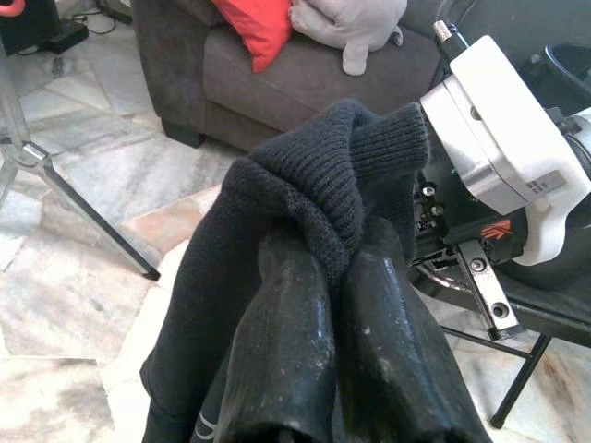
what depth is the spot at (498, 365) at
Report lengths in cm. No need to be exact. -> That's 90 cm.
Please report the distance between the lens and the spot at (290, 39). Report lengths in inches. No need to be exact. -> Estimated at 33 in.
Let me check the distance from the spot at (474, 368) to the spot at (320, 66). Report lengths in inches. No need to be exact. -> 31 in or so.
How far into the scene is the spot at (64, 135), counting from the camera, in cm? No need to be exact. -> The depth is 103 cm.
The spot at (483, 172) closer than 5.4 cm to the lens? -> no
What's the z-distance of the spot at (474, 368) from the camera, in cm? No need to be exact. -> The camera is 89 cm from the spot at (474, 368).
